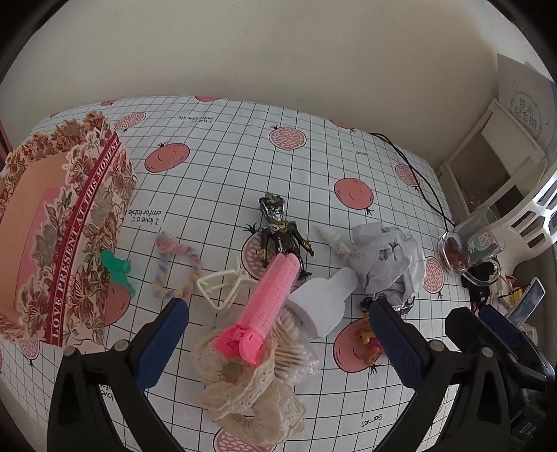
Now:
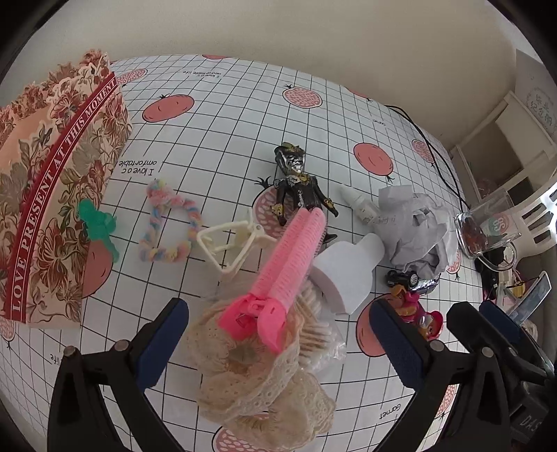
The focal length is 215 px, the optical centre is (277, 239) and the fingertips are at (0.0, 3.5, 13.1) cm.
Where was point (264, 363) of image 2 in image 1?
[248, 374]
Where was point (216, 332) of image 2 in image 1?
[213, 352]
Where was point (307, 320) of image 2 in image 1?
[286, 343]
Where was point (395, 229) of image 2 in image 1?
[365, 263]
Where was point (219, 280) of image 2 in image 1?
[217, 313]
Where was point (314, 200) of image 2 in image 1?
[292, 243]
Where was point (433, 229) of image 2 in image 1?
[398, 261]
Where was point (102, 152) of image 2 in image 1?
[114, 205]
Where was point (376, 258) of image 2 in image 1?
[349, 288]
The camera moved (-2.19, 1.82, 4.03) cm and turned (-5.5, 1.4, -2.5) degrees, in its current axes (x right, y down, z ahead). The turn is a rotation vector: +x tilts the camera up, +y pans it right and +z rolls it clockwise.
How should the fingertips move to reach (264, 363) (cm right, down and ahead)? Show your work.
Match in image 1: (248, 374)
Lens distortion: too large to triangulate
Depth ≈ 9.8 cm
Right of the camera ≈ -0.7 cm
Down from the camera ≈ 6.4 cm
Offset = (right, down, depth) − fingertips = (-0.7, 6.4, 9.8) − (0.0, 3.5, 13.1) = (-0.7, 2.9, -3.3) cm
Between the fingers? no
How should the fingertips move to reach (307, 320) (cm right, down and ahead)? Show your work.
Match in image 1: (286, 343)
Lens distortion: too large to triangulate
Depth ≈ 14.9 cm
Right of the camera ≈ 2.2 cm
Down from the camera ≈ 6.0 cm
Offset = (right, down, depth) − fingertips = (2.2, 6.0, 14.9) − (0.0, 3.5, 13.1) = (2.2, 2.5, 1.8) cm
Between the fingers? no
